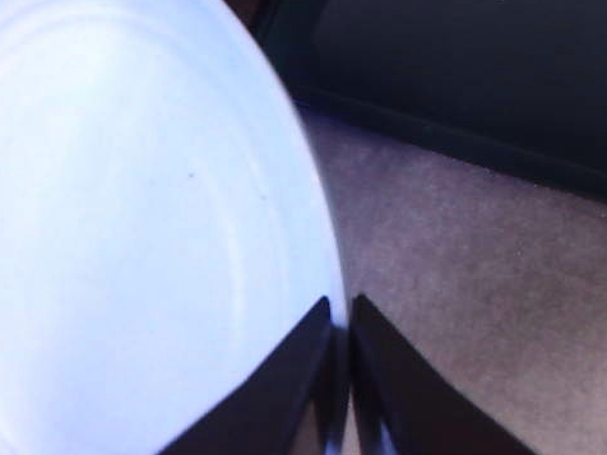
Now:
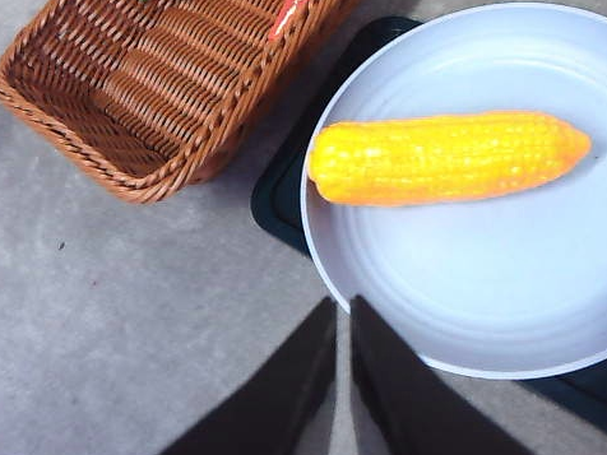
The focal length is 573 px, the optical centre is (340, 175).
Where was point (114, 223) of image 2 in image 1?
hidden
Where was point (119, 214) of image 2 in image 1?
hidden
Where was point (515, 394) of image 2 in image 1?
[529, 191]
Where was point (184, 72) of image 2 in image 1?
out of view
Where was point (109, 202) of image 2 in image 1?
hidden
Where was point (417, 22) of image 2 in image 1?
out of view
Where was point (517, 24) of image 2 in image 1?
out of view
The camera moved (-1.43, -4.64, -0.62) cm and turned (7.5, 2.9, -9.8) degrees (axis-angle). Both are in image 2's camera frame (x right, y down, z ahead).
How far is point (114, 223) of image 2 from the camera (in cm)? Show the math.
In image 1: hidden, so can't triangulate
Estimated depth ≈ 37.7 cm
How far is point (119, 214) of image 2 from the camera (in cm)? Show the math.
In image 1: hidden, so can't triangulate
Estimated depth ≈ 37.9 cm
